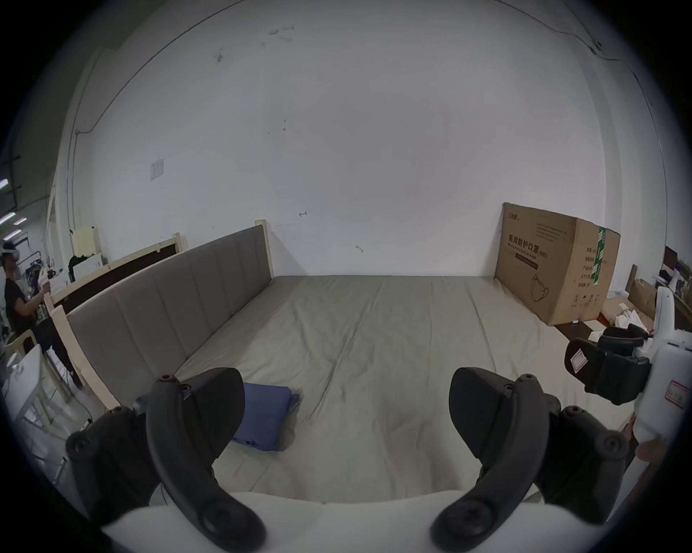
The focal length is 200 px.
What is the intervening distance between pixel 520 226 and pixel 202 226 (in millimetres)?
2101

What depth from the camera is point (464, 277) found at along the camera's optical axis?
3.821 ft

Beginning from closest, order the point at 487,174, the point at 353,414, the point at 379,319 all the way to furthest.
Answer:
the point at 353,414 → the point at 379,319 → the point at 487,174

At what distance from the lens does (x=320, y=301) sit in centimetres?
96.9

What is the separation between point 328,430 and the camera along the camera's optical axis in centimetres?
38.3

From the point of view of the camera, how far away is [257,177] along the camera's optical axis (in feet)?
3.66

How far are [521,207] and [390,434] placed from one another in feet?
4.05

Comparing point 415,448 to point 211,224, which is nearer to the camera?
point 415,448

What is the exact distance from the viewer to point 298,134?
0.99 metres

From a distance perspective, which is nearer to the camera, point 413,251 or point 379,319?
point 379,319

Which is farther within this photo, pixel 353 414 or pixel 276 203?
pixel 276 203

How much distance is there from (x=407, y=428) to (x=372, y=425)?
0.08 m

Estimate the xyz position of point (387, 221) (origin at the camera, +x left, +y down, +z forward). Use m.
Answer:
(-0.235, -0.323, 1.135)

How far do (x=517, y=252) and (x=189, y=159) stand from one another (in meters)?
2.31

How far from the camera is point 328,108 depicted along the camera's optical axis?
91.3cm

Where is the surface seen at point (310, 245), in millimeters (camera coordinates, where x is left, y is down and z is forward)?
(219, -197, 1247)

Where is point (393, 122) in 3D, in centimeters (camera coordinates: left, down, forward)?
(-25.8, -86.0, 90.5)

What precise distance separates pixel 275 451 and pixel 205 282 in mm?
662

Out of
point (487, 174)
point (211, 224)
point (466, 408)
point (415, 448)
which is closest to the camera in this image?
point (466, 408)

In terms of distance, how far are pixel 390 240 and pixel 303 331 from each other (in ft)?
2.40

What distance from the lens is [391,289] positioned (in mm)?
1056

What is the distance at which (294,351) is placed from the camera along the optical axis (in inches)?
25.26

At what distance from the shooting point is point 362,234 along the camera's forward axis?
46.49 inches
